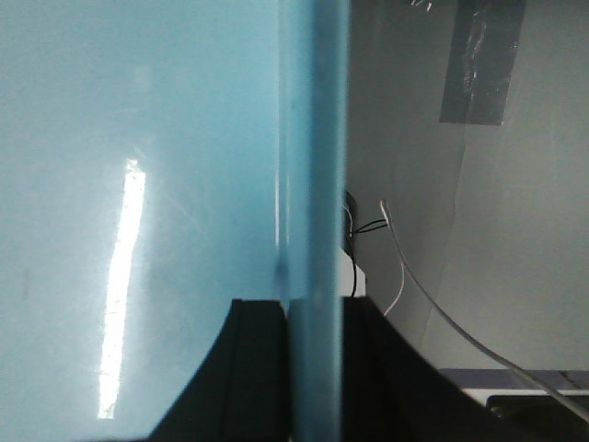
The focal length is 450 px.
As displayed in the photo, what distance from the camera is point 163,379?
0.167 meters

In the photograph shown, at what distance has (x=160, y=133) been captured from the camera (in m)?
0.151

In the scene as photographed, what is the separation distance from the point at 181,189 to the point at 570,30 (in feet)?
3.849

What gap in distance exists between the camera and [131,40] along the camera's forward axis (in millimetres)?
146

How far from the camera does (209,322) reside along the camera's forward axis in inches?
6.46

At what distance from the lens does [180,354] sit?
0.541 ft

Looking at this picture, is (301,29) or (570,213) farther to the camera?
(570,213)

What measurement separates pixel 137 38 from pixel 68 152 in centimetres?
4.4

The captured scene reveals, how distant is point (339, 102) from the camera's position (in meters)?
0.095

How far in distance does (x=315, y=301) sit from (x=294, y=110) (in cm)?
7.5

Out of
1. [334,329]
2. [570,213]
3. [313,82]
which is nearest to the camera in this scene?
[334,329]

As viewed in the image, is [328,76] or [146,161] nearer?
[328,76]

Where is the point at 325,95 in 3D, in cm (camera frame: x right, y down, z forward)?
(0.7, -2.5, 10.1)

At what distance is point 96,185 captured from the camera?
0.152 meters

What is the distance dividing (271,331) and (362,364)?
21 mm

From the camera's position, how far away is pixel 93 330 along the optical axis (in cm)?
16.0

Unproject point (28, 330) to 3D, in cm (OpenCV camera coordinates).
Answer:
(-9.3, 4.4, 15.8)

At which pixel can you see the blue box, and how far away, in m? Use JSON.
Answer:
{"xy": [139, 138], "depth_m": 0.151}
